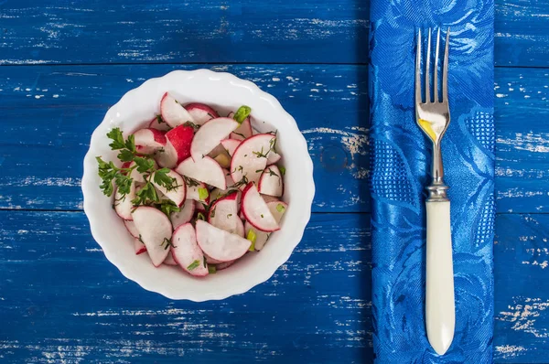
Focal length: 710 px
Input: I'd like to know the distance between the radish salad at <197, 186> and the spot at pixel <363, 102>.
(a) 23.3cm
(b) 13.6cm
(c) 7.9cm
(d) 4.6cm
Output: b
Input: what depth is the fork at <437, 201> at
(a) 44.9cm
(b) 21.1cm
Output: a
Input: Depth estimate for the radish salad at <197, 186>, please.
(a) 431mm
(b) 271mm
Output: a
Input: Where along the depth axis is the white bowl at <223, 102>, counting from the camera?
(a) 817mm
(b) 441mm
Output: b
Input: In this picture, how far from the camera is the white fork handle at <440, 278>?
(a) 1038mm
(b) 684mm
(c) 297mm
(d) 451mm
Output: d
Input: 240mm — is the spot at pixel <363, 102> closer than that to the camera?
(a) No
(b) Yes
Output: a
